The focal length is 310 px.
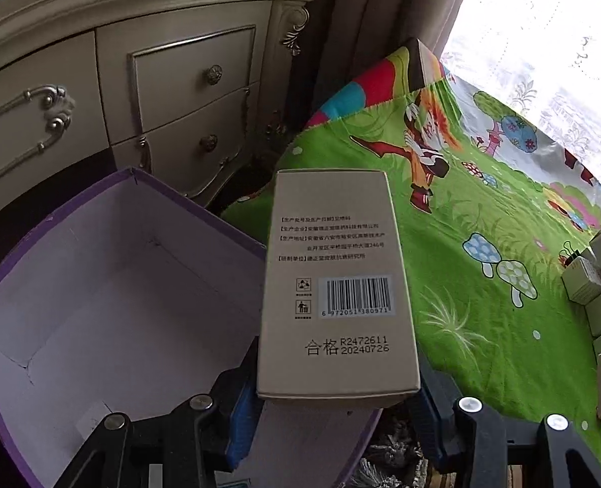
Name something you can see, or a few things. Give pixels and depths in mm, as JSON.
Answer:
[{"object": "open purple box", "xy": [103, 296], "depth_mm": 298}, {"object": "tall beige carton", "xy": [336, 286], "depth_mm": 102}]

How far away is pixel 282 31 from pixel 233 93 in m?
0.133

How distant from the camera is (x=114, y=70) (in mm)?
252

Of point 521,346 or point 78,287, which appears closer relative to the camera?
point 521,346

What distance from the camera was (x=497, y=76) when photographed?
20.36 inches

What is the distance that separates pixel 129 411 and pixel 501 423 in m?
0.297

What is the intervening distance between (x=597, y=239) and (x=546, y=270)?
8.7cm

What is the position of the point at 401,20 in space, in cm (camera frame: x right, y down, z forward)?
(15.3, -37.5, 39.5)

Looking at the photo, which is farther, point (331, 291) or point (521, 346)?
point (521, 346)

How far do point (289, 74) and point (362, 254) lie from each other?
50.8 centimetres

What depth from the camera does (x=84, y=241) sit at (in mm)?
267

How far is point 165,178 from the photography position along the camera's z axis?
40.7 centimetres

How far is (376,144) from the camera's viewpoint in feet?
1.065

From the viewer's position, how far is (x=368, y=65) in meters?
0.471

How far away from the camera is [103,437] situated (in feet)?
0.184

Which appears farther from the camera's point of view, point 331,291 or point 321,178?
point 321,178

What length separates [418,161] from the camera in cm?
36.7

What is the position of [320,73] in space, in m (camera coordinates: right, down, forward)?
(0.029, -0.311, 0.503)
